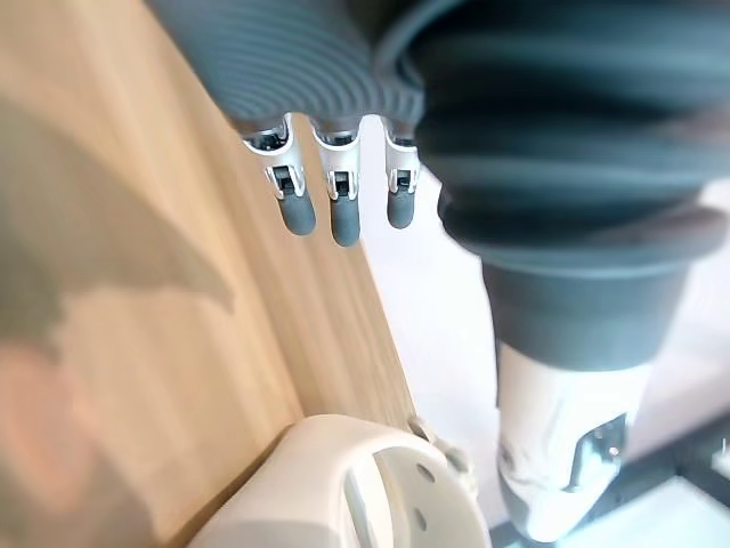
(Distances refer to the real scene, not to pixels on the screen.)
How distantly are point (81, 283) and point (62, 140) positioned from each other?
45 millimetres

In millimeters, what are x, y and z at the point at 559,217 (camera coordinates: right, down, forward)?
(23, -8, 42)

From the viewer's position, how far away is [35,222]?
67 millimetres

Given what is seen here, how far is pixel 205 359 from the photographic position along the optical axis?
0.361 feet

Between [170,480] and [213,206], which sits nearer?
[170,480]

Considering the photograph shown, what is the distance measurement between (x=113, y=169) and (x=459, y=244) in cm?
8.9

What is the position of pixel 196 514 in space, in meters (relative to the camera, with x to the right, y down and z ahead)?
(-0.036, 0.046, 0.068)

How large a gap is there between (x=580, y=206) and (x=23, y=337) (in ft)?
0.30

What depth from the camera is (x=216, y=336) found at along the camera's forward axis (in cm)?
11.9

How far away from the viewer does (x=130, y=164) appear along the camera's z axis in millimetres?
94

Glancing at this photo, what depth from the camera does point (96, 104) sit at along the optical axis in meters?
0.09

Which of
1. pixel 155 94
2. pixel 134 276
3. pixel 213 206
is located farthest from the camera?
pixel 213 206

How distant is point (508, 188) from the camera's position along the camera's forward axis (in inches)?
1.70

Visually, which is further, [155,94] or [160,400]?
[155,94]

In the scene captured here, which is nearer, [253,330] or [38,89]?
[38,89]

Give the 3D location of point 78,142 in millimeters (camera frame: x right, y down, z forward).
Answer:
(-69, -33, 79)

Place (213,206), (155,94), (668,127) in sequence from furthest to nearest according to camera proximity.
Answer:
(213,206)
(155,94)
(668,127)

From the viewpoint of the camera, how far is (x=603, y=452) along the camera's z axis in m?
0.07

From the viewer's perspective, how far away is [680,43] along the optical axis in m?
0.03

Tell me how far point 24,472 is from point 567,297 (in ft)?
0.30

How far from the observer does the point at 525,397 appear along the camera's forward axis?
7.0 cm

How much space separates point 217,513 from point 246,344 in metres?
0.07
